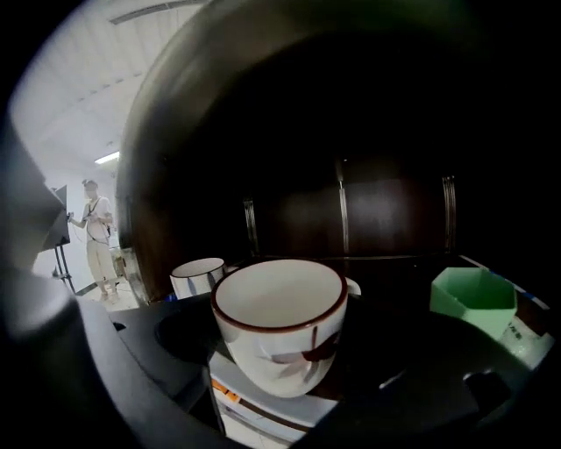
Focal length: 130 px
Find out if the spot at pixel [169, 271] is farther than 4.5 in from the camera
Yes.
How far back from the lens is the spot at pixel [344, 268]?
About 13.0 in.
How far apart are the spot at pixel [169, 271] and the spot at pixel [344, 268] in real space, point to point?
About 17.6 in.
